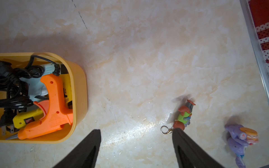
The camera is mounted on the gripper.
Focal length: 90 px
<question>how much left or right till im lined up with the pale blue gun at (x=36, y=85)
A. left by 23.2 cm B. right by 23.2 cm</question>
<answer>A</answer>
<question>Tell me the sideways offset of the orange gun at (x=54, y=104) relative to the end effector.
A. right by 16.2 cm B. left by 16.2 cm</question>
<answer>B</answer>
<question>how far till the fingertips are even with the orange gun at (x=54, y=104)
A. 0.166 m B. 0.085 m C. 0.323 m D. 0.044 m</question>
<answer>B</answer>
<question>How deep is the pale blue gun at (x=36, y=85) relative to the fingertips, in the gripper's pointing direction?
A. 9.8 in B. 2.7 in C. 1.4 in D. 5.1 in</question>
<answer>D</answer>
